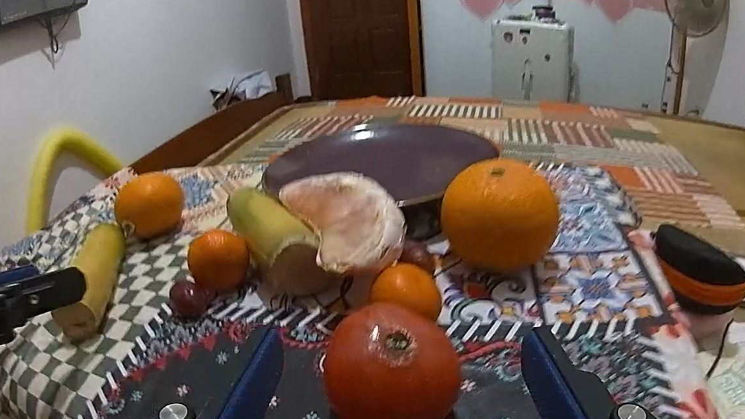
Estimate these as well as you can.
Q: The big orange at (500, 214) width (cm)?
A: around 6.4 centimeters
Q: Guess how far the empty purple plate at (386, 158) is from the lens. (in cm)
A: around 36.1 centimeters
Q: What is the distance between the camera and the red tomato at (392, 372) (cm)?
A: around 11.6 centimeters
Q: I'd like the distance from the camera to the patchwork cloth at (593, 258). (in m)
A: around 0.222 meters
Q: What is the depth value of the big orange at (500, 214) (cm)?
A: around 19.4 centimeters
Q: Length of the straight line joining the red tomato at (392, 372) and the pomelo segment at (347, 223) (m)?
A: around 0.098 meters
